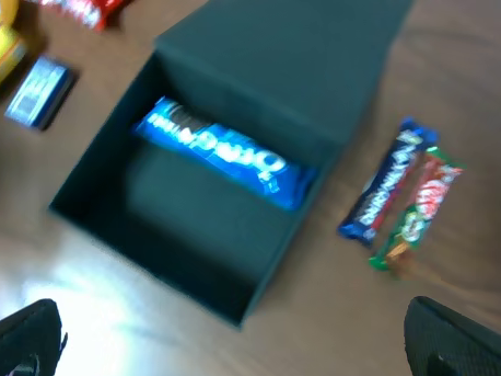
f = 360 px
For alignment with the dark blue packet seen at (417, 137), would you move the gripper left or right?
right
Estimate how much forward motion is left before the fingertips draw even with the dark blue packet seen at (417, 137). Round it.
0.29 m
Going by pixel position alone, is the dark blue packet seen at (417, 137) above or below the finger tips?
above
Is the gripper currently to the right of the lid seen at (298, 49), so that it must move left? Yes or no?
no
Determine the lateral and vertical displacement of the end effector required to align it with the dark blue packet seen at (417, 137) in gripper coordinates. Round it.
0.20 m to the right, 0.03 m down
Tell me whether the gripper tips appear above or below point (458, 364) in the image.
above
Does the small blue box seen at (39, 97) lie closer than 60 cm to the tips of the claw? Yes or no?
yes
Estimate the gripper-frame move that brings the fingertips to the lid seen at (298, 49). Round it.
0.07 m to the right, 0.06 m up, 0.32 m forward
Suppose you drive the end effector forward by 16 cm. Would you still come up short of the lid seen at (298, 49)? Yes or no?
yes
